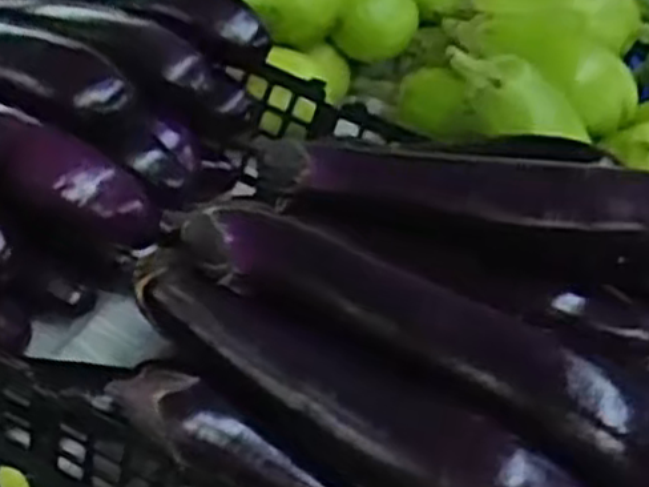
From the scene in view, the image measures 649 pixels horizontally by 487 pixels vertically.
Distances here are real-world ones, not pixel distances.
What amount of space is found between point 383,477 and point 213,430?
0.097 m

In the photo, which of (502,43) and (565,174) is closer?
(565,174)

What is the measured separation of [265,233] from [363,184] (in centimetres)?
13.5

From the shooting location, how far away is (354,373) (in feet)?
1.747

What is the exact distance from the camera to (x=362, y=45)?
1007mm

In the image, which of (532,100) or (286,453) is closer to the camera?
(286,453)

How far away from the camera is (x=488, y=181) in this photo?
2.105 feet

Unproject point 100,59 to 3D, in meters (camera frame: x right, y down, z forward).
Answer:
(-0.161, -0.132, 0.668)

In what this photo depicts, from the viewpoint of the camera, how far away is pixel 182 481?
535 mm

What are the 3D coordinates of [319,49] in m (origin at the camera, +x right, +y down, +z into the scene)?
(-0.006, -0.189, 0.937)

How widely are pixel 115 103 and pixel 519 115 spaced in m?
0.358

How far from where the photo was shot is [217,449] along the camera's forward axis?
0.522 m

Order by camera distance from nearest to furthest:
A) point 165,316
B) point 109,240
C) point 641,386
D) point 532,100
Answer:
point 165,316 → point 109,240 → point 641,386 → point 532,100

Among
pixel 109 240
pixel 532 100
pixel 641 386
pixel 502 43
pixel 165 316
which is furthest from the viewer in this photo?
pixel 502 43

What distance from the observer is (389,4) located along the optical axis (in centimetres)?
96.1

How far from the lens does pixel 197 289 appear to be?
22.21 inches

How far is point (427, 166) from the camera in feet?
2.188

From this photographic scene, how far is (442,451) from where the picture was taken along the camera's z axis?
0.487 meters

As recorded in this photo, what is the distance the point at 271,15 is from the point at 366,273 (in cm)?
42.0

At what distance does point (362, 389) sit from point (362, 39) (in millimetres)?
561

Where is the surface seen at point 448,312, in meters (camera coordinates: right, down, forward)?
(0.068, 0.038, 0.540)

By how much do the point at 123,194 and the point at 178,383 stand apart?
0.159 metres

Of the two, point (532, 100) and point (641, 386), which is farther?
point (532, 100)
